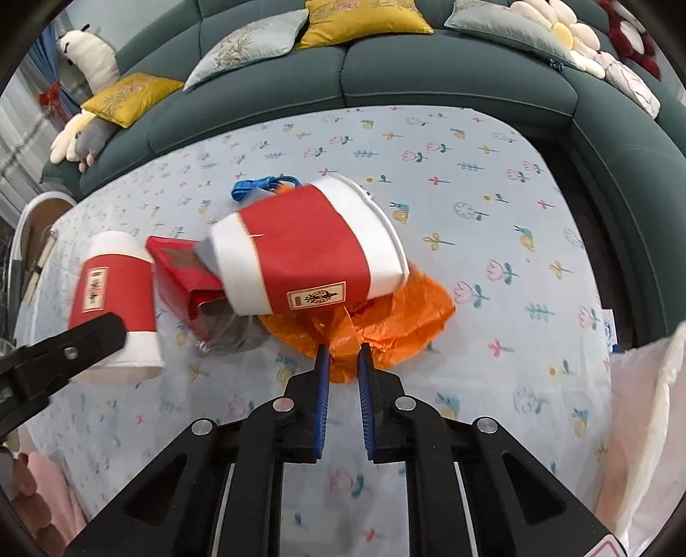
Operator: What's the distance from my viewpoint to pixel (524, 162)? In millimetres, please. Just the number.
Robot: 193
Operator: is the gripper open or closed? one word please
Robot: open
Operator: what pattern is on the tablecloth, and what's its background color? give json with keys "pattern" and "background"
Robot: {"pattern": "small flowers and plants", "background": "light blue"}
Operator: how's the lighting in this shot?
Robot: bright and fairly even
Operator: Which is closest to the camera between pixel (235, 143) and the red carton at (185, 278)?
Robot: red carton at (185, 278)
